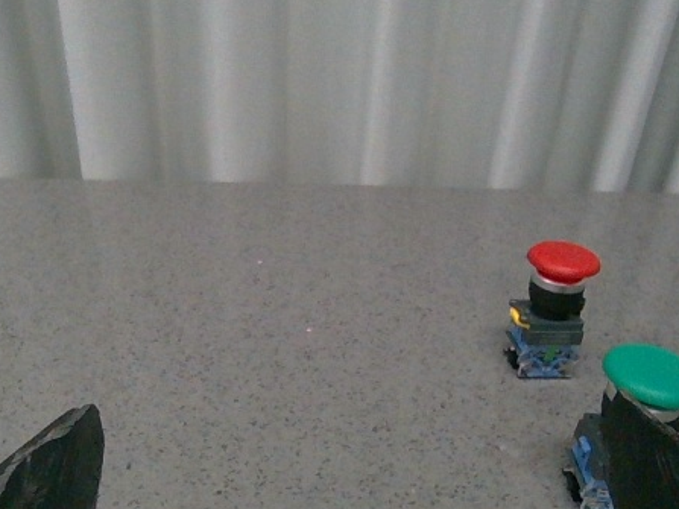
Question: Determine whether the red-capped button seen at (x=561, y=262) is wider than 3 in.
Answer: no

Question: How far would I have to move to get from the green-capped button seen at (x=652, y=376) to the red-capped button seen at (x=561, y=262) in a straight line?
Answer: 4.0 in

Question: For my depth test, please say which of the green-capped button seen at (x=652, y=376) and the red-capped button seen at (x=561, y=262) is the farther object.
Answer: the red-capped button

